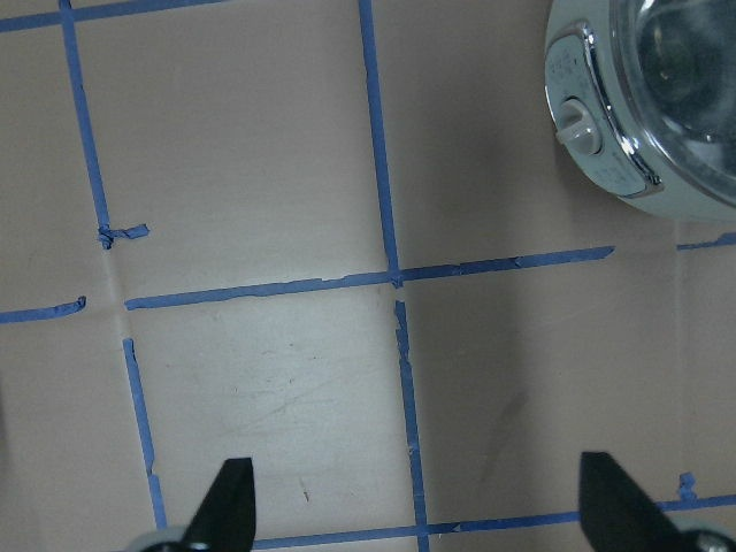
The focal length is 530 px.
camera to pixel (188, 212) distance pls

45 centimeters

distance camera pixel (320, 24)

43 centimeters

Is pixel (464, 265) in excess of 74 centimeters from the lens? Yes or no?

no

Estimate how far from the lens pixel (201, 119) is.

44 centimeters

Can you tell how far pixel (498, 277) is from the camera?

45 centimeters

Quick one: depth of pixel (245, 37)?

43 centimeters

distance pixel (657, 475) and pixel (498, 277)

23 centimeters

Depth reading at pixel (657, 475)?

48 centimeters

